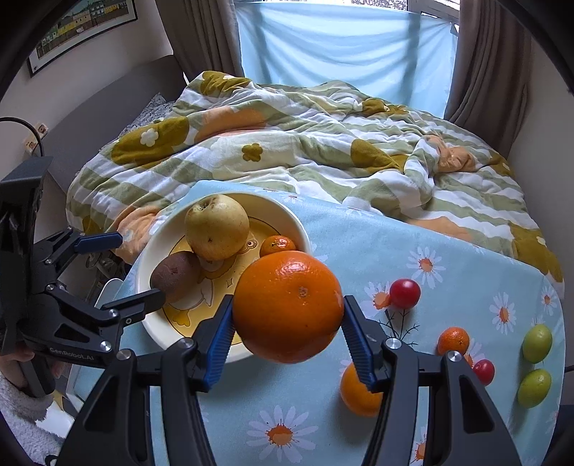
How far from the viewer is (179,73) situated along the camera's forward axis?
101.9 cm

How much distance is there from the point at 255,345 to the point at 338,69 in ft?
4.76

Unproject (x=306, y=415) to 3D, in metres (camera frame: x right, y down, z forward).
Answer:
(0.018, 0.155, 0.157)

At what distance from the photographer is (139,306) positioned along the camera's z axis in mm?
123

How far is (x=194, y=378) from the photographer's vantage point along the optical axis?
6.1 centimetres

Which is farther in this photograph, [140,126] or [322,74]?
[322,74]

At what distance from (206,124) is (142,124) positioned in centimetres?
52.2

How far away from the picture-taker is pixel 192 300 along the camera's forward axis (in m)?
0.22

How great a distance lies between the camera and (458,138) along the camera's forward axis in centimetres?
68.8

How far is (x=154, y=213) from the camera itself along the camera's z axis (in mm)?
597

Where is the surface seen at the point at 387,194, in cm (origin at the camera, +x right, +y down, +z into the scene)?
(21.8, -11.0, 43.6)

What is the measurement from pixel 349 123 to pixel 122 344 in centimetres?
96.3

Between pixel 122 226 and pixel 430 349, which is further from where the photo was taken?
pixel 122 226

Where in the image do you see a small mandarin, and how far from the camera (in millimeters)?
[453,340], 151 millimeters

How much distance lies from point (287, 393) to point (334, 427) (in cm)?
5.8

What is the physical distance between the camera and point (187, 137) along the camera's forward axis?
0.68 metres

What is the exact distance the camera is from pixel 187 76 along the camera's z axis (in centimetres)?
105.9

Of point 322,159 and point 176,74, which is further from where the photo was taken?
point 176,74
